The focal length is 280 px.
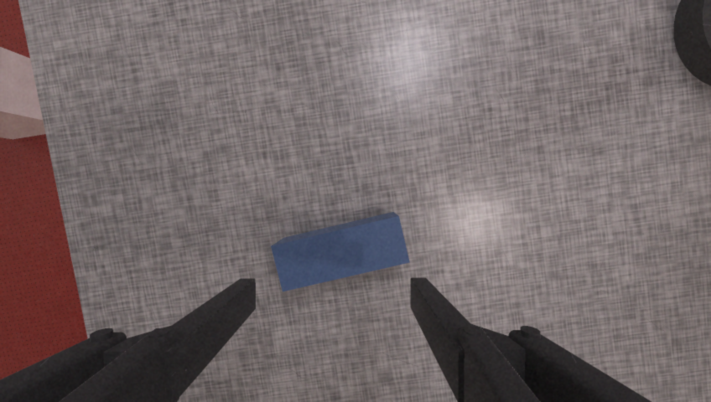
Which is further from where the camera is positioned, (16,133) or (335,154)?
(16,133)

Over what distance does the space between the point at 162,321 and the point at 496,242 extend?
0.267 metres

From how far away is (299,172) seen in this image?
0.209 metres

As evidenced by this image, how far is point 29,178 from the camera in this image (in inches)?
45.92

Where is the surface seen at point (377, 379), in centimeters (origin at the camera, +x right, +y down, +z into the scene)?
(1.7, 14.1, 21.7)

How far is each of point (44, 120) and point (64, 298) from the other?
1.495 meters

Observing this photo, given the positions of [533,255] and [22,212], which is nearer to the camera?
[533,255]

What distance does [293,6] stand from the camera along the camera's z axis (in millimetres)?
203

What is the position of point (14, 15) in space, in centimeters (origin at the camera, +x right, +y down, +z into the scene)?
(-139.8, -76.2, 113.2)

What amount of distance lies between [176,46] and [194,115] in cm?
5.3

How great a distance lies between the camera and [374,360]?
21.6cm

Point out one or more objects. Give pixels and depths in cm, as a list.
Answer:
- block [339, 251]: 18.1 cm

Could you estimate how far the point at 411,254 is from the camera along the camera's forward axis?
0.692 feet

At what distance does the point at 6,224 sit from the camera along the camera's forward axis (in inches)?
46.40

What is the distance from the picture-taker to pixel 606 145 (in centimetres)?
20.4

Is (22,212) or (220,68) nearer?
(220,68)

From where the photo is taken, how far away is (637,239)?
0.681 ft
